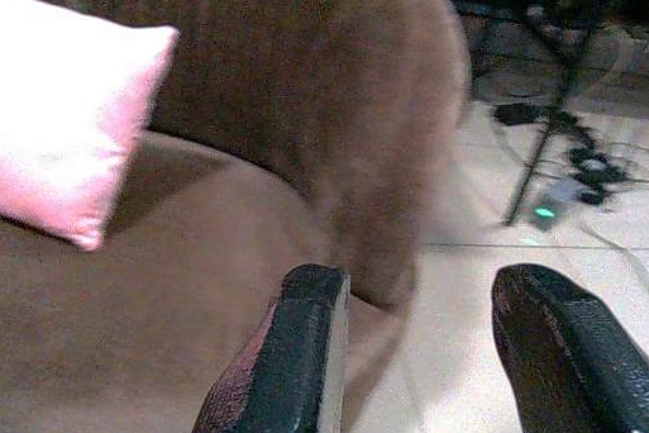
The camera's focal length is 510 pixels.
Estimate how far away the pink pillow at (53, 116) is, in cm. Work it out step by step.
Physical size ≈ 25.3 cm
Edge pixels: (30, 225), (75, 13)
Apparent size = sqrt((75 - 30)^2 + (225 - 13)^2) = 217 px
Depth = focal length * physical size / apparent size = 510 * 25.3 / 217 = 59.5 cm
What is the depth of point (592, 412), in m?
0.06
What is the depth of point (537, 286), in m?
0.08
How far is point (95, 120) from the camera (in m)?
0.58
